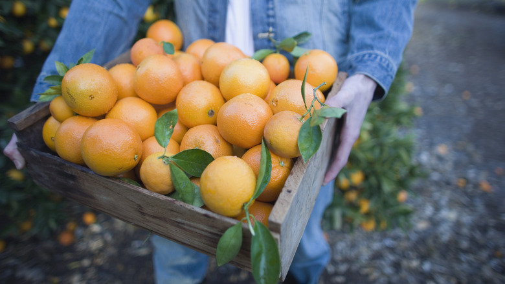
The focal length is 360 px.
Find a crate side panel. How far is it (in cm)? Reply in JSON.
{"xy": [134, 203], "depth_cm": 44.0}
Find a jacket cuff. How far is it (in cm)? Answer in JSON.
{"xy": [373, 70], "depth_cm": 56.1}
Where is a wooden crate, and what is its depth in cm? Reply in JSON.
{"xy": [169, 208], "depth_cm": 41.1}
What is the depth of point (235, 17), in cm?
64.7
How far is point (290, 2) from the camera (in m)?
0.61
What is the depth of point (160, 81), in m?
0.49
